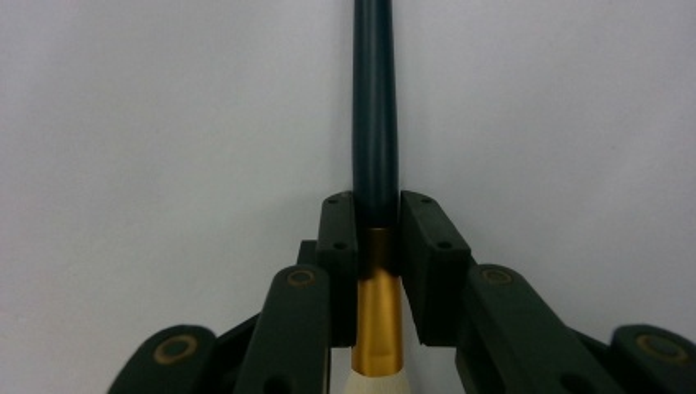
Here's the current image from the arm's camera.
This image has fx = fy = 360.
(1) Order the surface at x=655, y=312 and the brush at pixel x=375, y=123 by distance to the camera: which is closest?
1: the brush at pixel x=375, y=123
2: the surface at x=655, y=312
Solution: 1: the brush at pixel x=375, y=123
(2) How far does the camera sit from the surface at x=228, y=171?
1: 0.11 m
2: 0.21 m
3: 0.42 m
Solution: 1: 0.11 m
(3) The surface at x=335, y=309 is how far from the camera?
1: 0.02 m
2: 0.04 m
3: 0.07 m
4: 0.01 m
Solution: 3: 0.07 m
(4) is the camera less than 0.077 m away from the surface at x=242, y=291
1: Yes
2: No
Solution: 2: No
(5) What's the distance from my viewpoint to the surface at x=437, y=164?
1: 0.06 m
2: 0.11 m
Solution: 2: 0.11 m
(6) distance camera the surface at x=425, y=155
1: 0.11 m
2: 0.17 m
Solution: 1: 0.11 m
